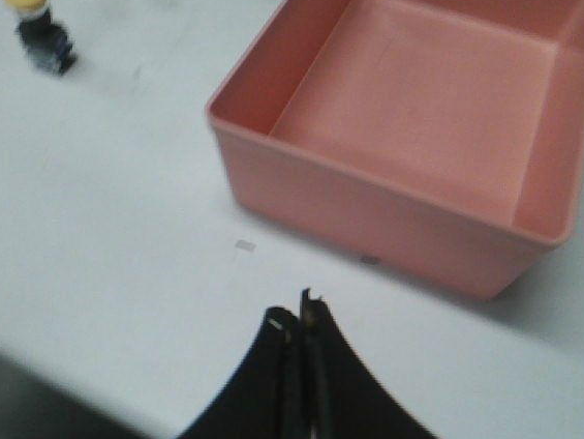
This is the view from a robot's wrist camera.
Question: How far away does the spot at <474, 243> sit from the point where this was shot, in centimetres? Return JSON.
Answer: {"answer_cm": 32}

Question: Depth reading at the spot at <155, 342>, in centimetres? Return JSON.
Answer: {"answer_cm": 36}

Question: What is the depth value of the spot at <181, 270>, in centimetres? Return JSON.
Answer: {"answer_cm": 38}

Question: Which one is more in the foreground, the spot at <387, 312> or the spot at <73, 6>? Return JSON.
Answer: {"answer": "spot at <387, 312>"}

Question: Tell me the distance between the spot at <444, 280> and the spot at <474, 243>. Report lengths in centimetres. Return JSON.
Answer: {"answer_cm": 6}

Question: Please tell me the depth of the spot at <282, 294> as seen from the camera. Report lengths in centimetres. Return JSON.
Answer: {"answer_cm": 38}

